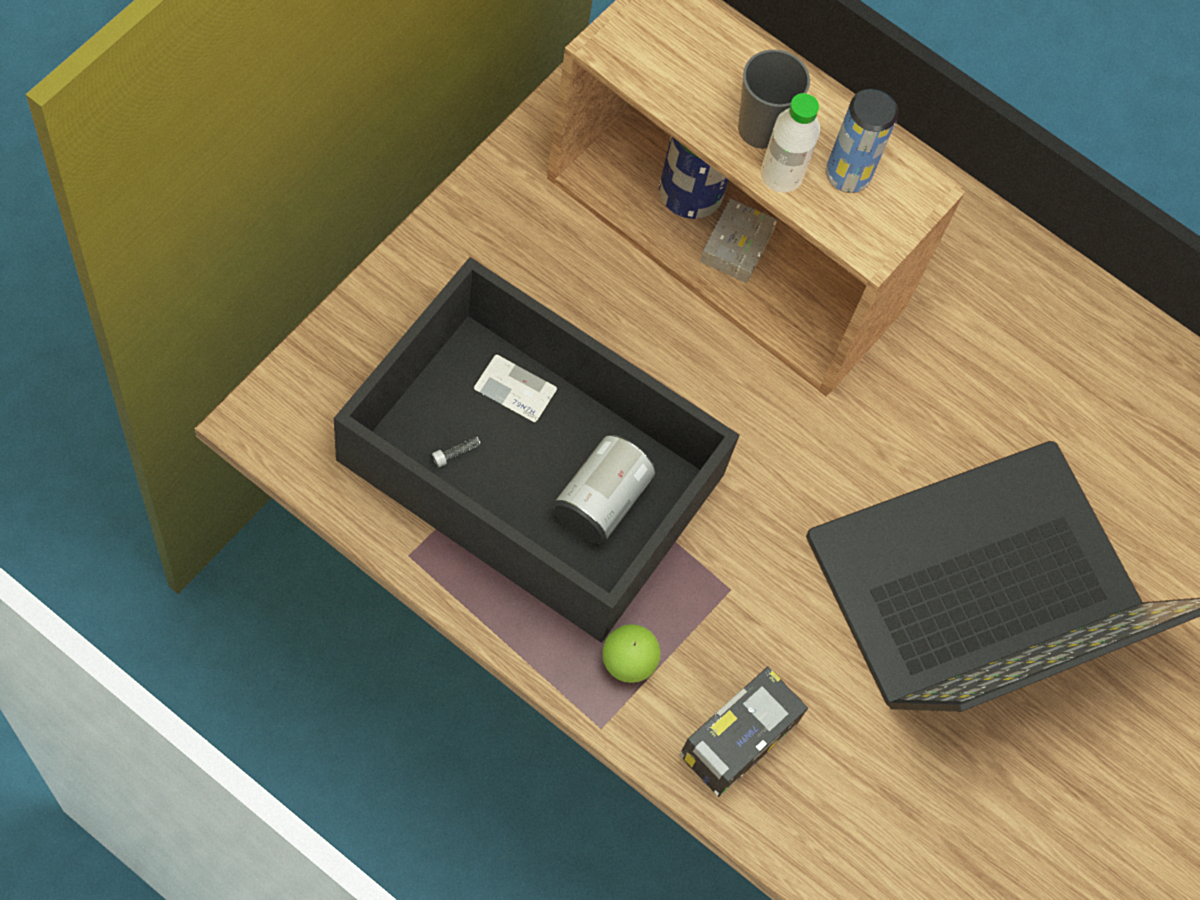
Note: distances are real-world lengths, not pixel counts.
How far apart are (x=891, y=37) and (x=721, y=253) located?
34.9 centimetres

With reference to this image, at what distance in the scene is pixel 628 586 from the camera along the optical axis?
2194mm

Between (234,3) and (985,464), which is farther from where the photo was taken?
(985,464)

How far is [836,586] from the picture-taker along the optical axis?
7.662ft

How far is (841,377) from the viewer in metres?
2.440

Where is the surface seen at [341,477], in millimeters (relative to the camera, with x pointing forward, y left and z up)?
(2342, 303, -32)

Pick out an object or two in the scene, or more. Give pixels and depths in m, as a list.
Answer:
- cup (768, 93): 2.237 m

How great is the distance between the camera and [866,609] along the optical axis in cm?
232.7

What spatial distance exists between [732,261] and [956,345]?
301 mm

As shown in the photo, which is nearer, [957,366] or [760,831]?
[760,831]

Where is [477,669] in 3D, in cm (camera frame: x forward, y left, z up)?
(306.7, 18.8, -33.7)

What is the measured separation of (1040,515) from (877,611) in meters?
0.243

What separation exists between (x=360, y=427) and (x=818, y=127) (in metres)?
0.603

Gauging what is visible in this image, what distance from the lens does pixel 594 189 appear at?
8.263 ft

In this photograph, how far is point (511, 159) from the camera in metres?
2.539

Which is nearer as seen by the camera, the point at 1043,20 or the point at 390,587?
the point at 390,587

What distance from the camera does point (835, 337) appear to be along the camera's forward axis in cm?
246.7

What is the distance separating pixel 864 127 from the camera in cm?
211.5
